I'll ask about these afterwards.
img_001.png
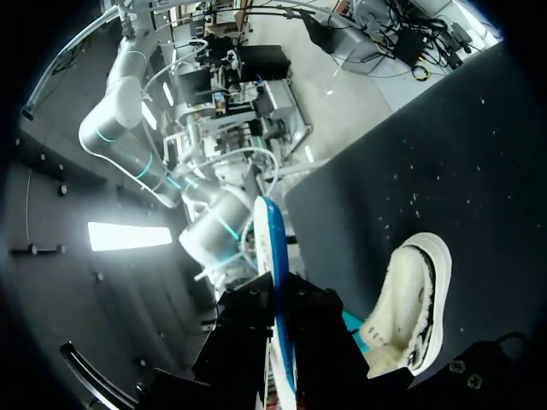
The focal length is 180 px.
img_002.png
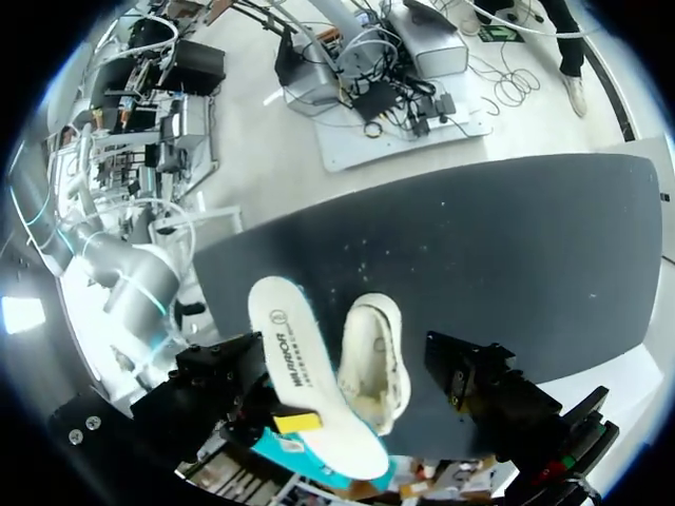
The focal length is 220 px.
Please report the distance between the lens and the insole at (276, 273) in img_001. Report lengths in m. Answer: 0.10 m
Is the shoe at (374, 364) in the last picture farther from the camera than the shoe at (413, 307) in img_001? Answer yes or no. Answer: yes
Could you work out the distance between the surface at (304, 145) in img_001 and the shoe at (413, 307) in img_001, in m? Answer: 1.93 m
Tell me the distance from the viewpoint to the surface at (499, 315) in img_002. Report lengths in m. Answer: 0.26 m
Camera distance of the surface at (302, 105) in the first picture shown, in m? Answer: 1.64 m
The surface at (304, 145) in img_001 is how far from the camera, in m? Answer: 1.89 m
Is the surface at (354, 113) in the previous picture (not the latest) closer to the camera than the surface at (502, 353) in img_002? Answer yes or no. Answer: no
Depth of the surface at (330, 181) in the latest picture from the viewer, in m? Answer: 1.07 m
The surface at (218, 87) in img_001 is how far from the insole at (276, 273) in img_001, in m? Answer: 2.24 m
